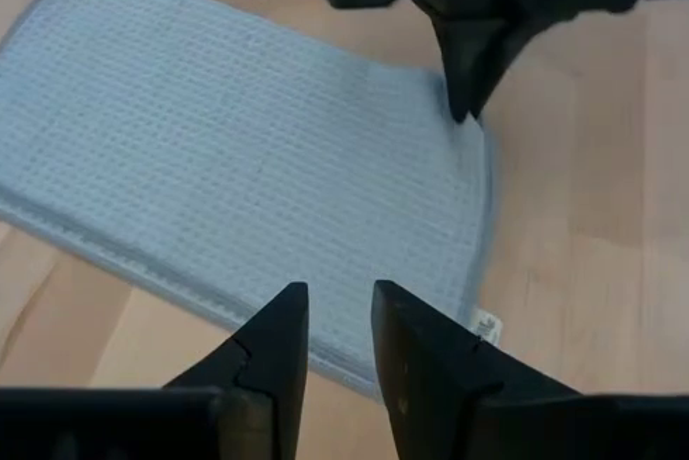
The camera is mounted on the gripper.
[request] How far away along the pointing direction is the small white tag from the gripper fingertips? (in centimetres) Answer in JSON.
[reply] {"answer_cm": 11.8}
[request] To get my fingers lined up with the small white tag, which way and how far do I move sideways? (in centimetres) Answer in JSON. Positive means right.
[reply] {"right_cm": 9.2}
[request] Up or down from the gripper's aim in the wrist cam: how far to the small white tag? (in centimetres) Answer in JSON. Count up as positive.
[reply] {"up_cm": -8.0}
